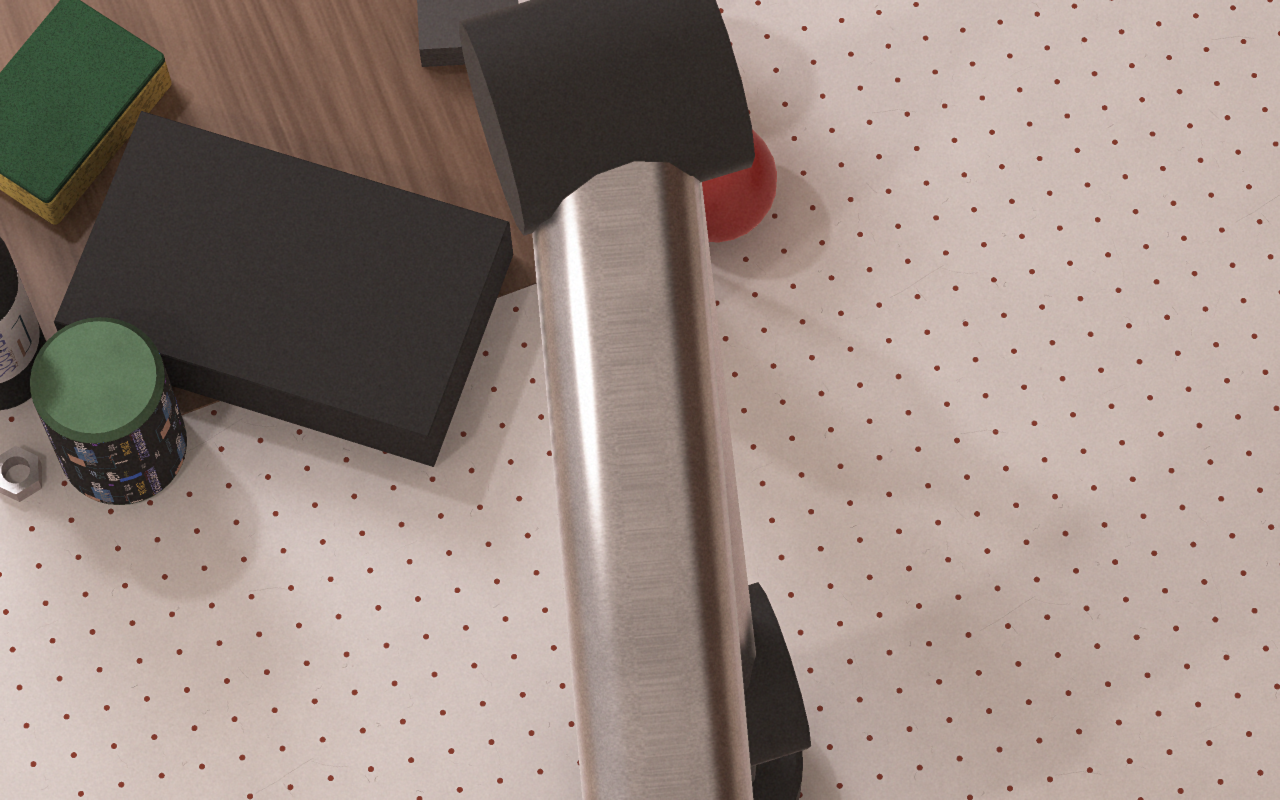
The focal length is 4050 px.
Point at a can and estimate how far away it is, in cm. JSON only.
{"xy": [109, 410], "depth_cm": 221.0}
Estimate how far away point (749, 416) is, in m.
2.323
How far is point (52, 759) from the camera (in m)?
2.257
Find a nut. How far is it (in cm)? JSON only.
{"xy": [26, 485], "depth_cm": 230.1}
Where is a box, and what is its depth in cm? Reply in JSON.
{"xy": [293, 285], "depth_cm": 230.0}
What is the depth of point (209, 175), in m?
2.326
